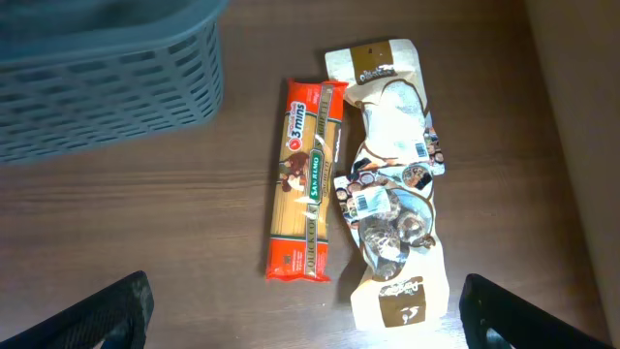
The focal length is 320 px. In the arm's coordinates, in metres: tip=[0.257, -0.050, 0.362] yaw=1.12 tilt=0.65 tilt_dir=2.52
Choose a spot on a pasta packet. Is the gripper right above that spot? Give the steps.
Pasta packet: at (305, 184)
Going straight down, the gripper lands at: (276, 251)
Error right in the image ≈ 0.039 m
Error up in the image ≈ 0.091 m
Image right, in the arm's axes = (cos(yaw), sin(yaw)) = (cos(1.12), sin(1.12)) = (0.436, 0.900)
Image up, in the arm's axes = (-sin(yaw), cos(yaw)) = (-0.900, 0.436)
Move = error right × image right + error up × image up = 0.039 × (0.436, 0.900) + 0.091 × (-0.900, 0.436) = (-0.065, 0.075) m
New position = tip + move = (0.257, -0.050) + (-0.065, 0.075) = (0.192, 0.025) m
Distance to move = √((-0.065)² + 0.075²) = 0.099 m
Lined up (within 0.02 m)? 0.099 ≥ 0.02, so no
